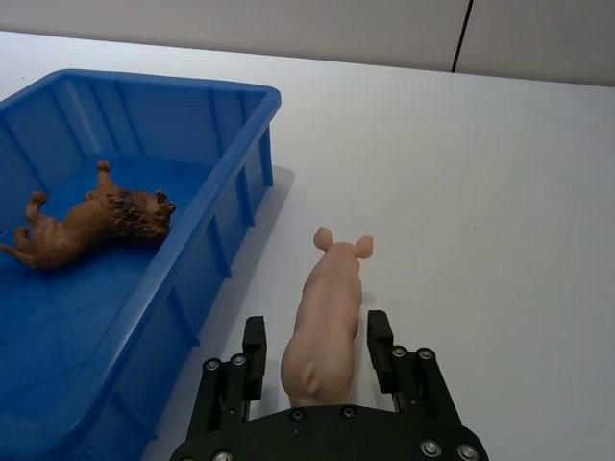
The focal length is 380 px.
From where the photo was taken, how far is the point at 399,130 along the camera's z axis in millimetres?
366

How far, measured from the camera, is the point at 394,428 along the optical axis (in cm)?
10.5

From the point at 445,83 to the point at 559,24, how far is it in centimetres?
13.0

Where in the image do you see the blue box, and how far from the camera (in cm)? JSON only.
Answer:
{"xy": [155, 81], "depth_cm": 27.0}

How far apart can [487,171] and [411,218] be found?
3.76 inches

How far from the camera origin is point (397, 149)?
34.4 cm

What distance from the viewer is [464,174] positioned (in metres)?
0.317

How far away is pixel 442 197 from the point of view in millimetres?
297

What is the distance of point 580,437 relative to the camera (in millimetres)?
172

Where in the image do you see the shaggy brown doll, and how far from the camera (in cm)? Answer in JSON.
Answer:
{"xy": [92, 227], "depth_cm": 23.7}

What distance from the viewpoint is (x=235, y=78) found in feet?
1.461

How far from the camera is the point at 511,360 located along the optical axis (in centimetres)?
19.9

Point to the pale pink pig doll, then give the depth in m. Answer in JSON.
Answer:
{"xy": [326, 322], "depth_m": 0.155}

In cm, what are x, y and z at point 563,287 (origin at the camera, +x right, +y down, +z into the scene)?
(16.1, 3.6, 23.5)

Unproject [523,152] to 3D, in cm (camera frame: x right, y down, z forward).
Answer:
(19.7, -7.1, 34.1)

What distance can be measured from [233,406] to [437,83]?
42.4 cm

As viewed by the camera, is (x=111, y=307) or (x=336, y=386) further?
(x=111, y=307)

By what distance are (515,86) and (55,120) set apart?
45.9cm

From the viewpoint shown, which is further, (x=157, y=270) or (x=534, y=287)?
(x=534, y=287)

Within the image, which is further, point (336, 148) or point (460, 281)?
point (336, 148)
